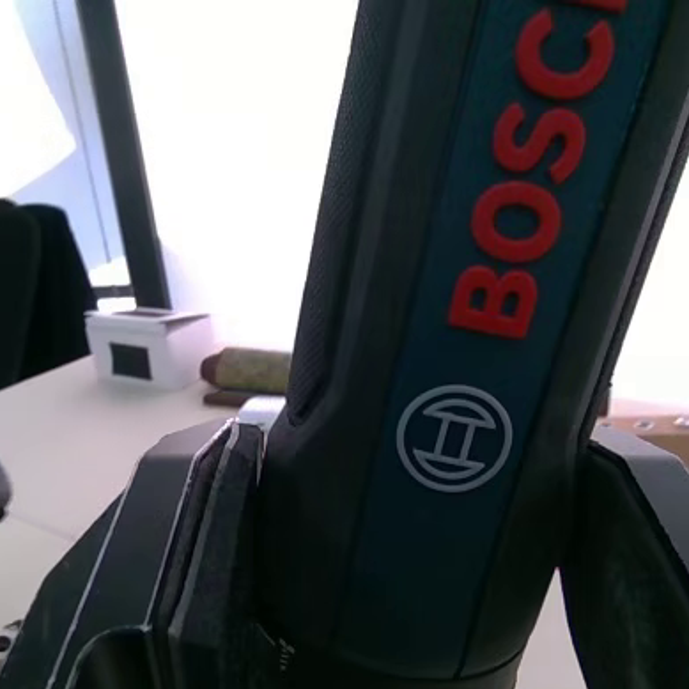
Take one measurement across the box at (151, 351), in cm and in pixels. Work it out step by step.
True size ~ 8.3 cm
Edge pixels: (151, 309), (151, 385)
Size in pixels = 385 - 309 = 76 px
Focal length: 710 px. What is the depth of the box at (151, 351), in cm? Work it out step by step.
Depth = focal length * true size / size in pixels = 710 * 8.3 / 76 = 77.5 cm
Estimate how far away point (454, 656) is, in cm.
7.9
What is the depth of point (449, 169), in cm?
6.2
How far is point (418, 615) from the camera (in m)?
0.077
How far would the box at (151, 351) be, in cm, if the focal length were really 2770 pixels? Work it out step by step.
Depth = focal length * true size / size in pixels = 2770 * 8.3 / 76 = 302.5 cm
